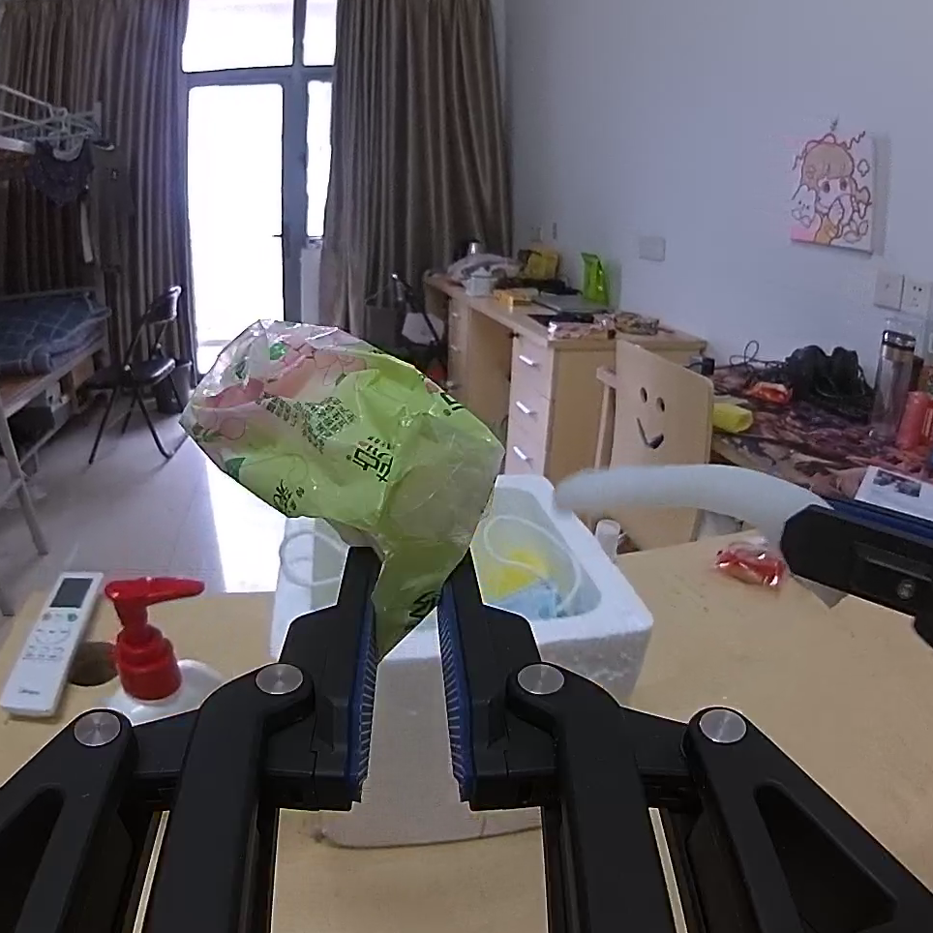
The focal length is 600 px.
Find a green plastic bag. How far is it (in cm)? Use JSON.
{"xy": [313, 419], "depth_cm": 11.4}
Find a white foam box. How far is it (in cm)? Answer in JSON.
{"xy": [409, 803], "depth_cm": 26.7}
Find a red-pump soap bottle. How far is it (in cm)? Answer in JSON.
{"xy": [157, 685], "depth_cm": 21.5}
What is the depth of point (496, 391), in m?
2.634
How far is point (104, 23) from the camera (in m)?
2.790
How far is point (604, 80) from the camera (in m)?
2.246
